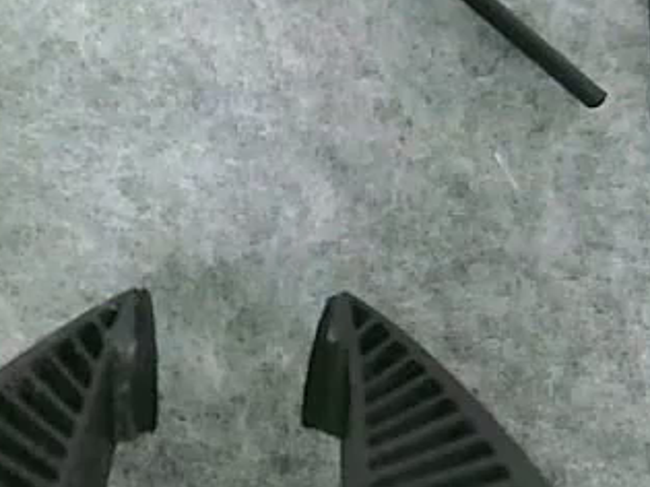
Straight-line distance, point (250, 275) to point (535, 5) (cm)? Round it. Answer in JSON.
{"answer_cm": 7}
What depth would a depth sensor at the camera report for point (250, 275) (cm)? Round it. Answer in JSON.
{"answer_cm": 15}
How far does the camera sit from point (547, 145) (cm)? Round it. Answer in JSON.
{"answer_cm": 17}
